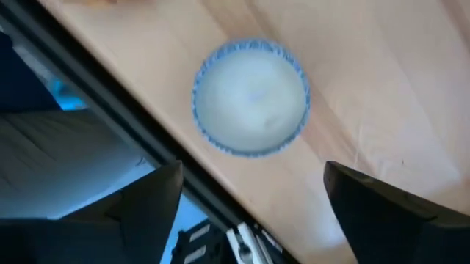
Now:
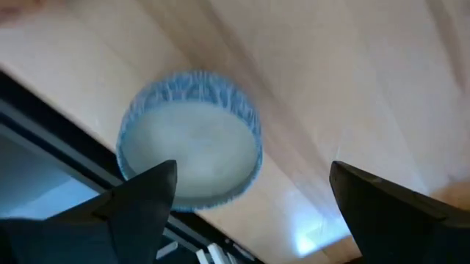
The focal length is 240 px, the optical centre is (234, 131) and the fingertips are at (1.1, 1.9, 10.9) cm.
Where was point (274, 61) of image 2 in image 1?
[300, 37]
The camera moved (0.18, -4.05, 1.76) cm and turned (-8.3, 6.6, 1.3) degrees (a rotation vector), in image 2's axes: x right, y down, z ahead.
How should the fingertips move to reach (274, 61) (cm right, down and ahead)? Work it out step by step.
Same point in image 1: (300, 37)
Lens distortion: small
Corrected for the turn = (300, 37) rotated by (8.3, -6.6, -1.3) degrees = (272, -4)
Parallax in y = -4 - 61 = -65 px
Pixels from centre = -4 - 131 = -135 px
Depth = (focal length × move down - pixels from centre × move ahead) / parallax = (240 × (-4.05) - (-135) × 1.76) / (-65) = (-972 - (-237.6)) / (-65) = -734.4 / (-65) = 11.3 cm
Right of the camera = (x - centre x) × depth / focal length = (274 - 234) × 11.3 / 240 = 1.9 cm
Down from the camera = (y - centre y) × depth / focal length = (61 - 131) × 11.3 / 240 = -3.3 cm
From the fingertips = (right, down, depth) - fingertips = (1.9, -3.3, 11.3) - (1.1, 1.9, 10.9) = (0.8, -5.2, 0.4) cm
If I closed now, would that point be between the fingertips? no
